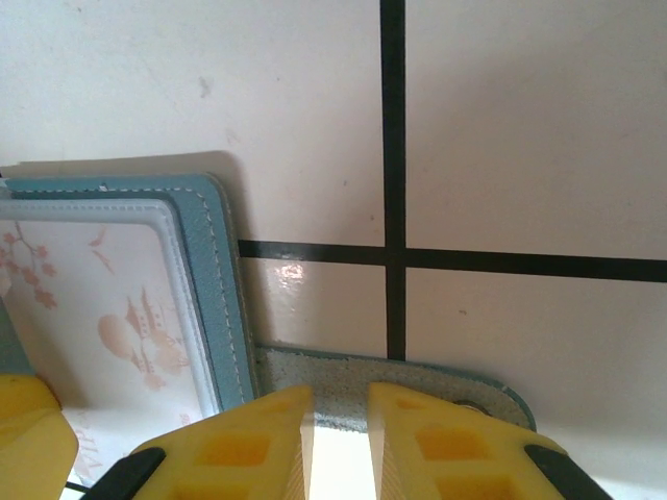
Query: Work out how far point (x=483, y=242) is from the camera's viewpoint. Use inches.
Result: 2.9 in
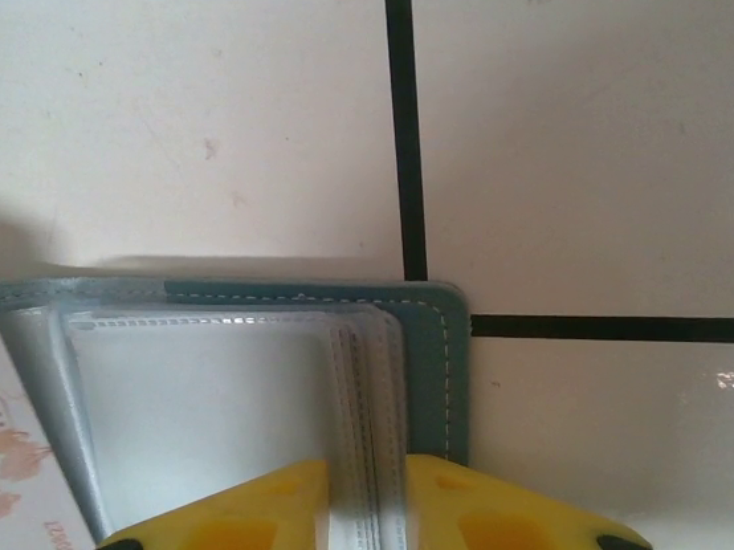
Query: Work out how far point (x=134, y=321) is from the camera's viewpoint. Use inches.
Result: 3.8 in
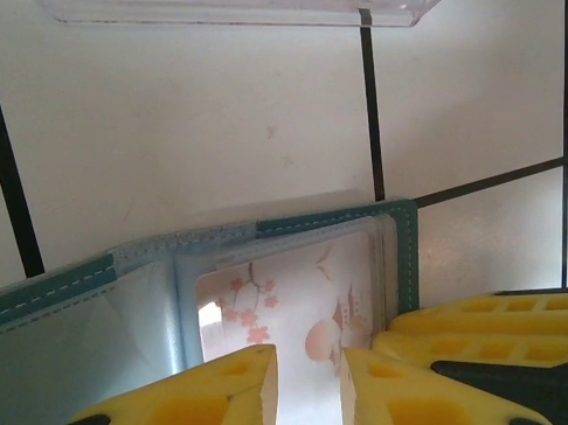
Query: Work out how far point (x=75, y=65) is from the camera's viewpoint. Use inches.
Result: 4.2 in
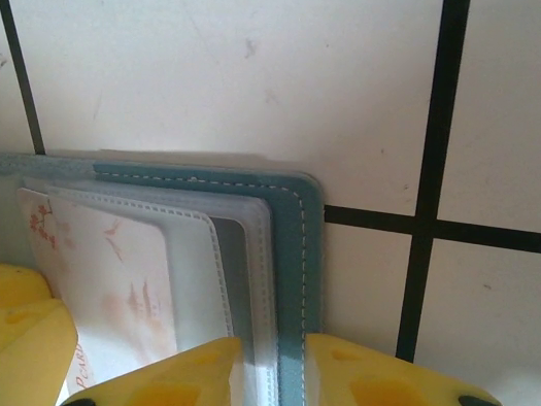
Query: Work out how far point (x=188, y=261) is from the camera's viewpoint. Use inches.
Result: 3.7 in
